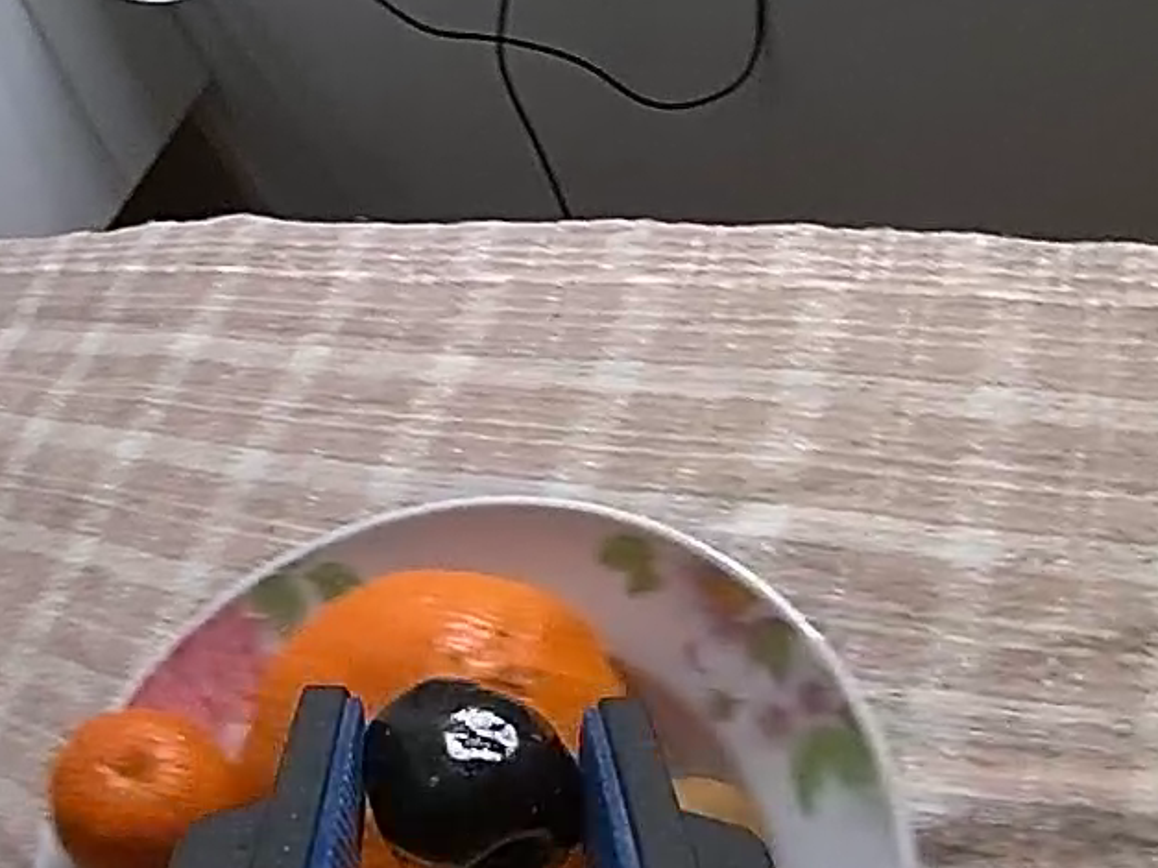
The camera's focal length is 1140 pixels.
- Where should a robot be, left or right of the plate at (x=841, y=750), to pull it away from the side edge of the picture it's nearest?
- Left.
- If the robot shifts sideways to the camera's right, does it go toward or away from the plate at (x=841, y=750)?
- Toward.
